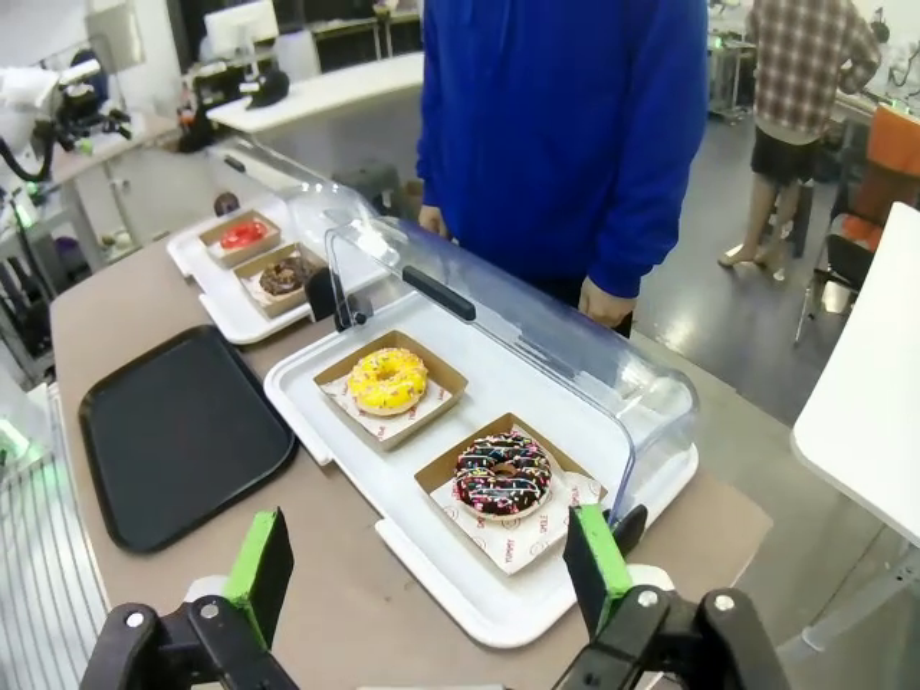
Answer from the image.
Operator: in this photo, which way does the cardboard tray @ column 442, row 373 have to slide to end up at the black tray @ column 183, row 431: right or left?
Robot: left
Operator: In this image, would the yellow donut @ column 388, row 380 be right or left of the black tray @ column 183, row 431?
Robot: right
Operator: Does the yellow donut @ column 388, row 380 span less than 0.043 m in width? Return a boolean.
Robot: false
